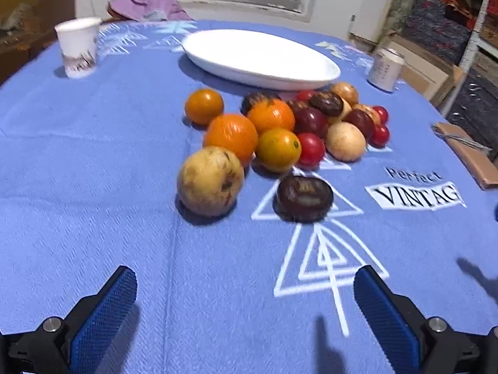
If a person has spotted the paper cup, is looking rightward in the picture the right advice for finding the tan fruit located at (211,176)?
Answer: yes
Approaching the paper cup to sweep it apart from the dark brown fruit located at (326,102): come at it from the right or left, in camera terms?
Answer: right
Assuming identical actual sizes, which would cover more pixels: the paper cup or the tan fruit located at (211,176)?
Answer: the tan fruit
Under the convention that brightness falls off with distance from the lens in a depth image, which object shows up more dimly, the paper cup or the tan fruit located at (211,176)?
Answer: the paper cup
If the tan fruit located at (211,176) were pushed directly away from the dark brown fruit located at (326,102), would it move to the right or left in the image?
Answer: left
